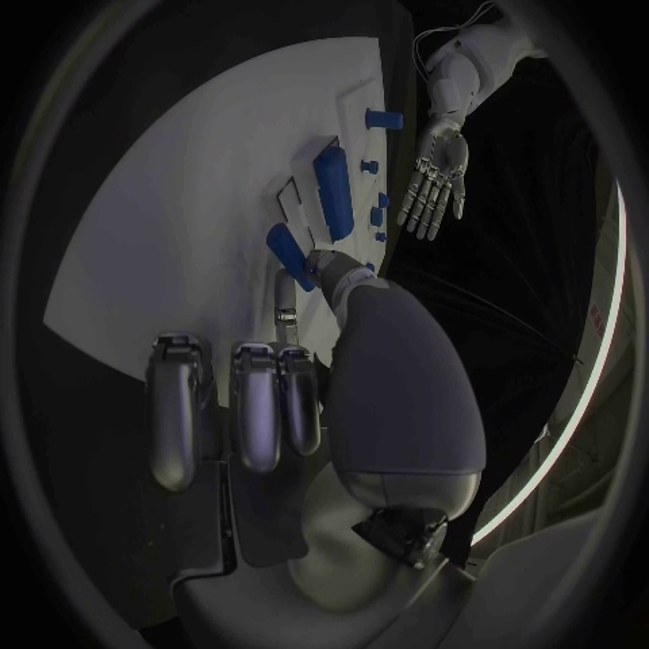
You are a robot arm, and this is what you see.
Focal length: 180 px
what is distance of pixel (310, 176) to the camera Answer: About 10.9 cm.
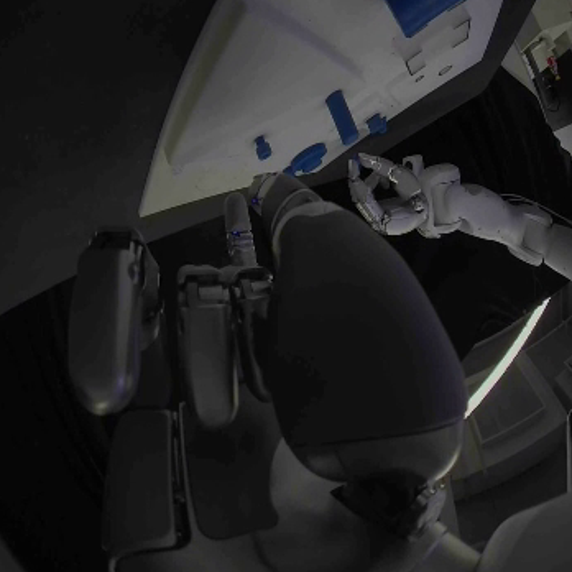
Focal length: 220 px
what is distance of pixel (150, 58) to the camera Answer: About 6.5 cm.
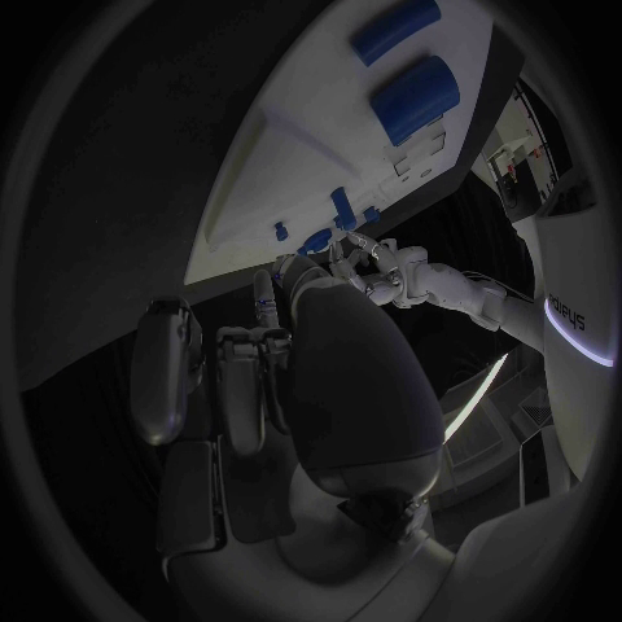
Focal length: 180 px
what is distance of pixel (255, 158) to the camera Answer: About 8.0 cm.
